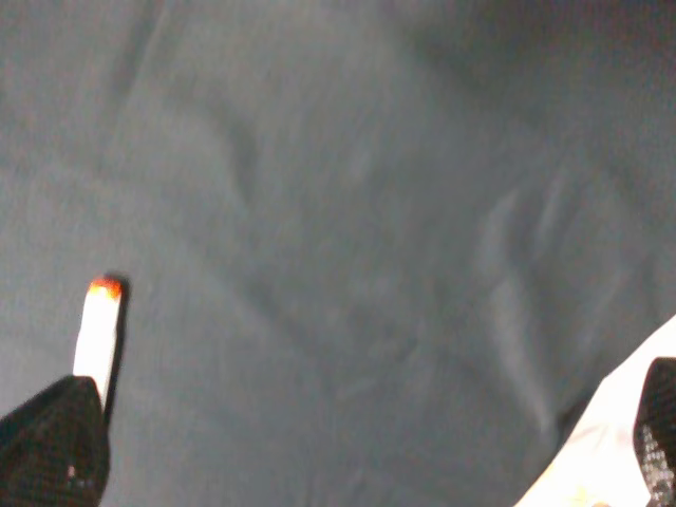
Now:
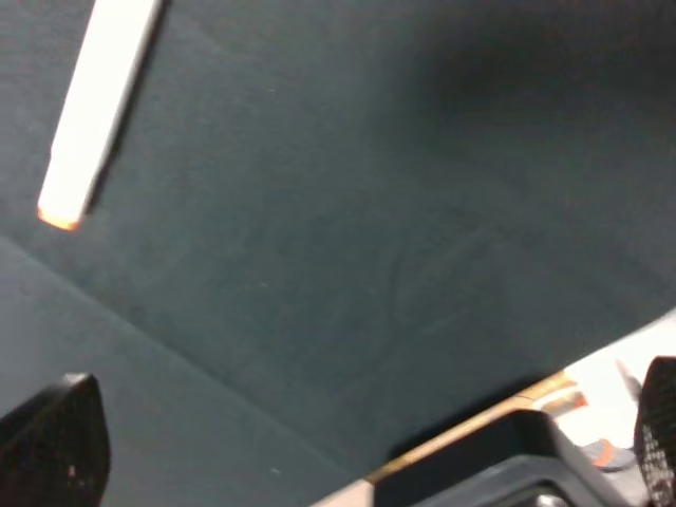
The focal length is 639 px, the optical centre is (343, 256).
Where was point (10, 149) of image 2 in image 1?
out of view
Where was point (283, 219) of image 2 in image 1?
out of view
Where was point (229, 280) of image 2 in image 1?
out of view
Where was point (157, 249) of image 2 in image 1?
out of view
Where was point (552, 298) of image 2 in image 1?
out of view
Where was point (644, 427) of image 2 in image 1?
on the gripper
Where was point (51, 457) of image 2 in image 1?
on the gripper
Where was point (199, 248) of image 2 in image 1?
out of view
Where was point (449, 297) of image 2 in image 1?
out of view
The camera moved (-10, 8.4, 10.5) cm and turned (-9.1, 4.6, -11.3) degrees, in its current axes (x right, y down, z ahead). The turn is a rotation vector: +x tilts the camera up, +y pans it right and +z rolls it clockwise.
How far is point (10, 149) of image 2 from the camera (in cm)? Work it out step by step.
Same point in image 1: out of view, so can't triangulate
Estimated depth ~ 24.9 cm
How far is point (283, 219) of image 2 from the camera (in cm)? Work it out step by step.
Same point in image 1: out of view, so can't triangulate
Estimated depth ~ 25.4 cm
